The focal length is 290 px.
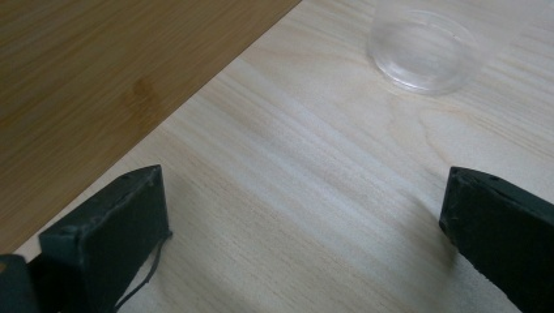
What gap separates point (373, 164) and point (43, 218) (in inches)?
4.52

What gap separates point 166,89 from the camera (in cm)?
10.7

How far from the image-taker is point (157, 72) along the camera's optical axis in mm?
99

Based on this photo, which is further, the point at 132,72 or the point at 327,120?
the point at 327,120

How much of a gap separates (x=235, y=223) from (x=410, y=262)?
2.27 inches

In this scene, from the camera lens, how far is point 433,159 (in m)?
0.107

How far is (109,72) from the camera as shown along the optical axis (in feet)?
0.276

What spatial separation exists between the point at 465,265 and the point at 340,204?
1.69 inches

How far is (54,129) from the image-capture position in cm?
8.0

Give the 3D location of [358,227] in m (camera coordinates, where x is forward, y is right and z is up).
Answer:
(0.095, 0.028, -0.024)

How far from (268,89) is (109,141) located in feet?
0.213

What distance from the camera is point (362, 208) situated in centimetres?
9.9

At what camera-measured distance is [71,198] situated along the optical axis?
98 mm

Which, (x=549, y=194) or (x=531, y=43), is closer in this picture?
(x=549, y=194)

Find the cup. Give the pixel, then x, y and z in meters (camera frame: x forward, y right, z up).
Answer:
(422, 50), at (0.106, 0.055, 0.040)

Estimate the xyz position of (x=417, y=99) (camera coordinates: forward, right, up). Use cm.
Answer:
(12.0, 6.0, 2.4)

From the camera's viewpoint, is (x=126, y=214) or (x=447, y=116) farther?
(x=447, y=116)

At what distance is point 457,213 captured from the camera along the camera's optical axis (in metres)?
0.076
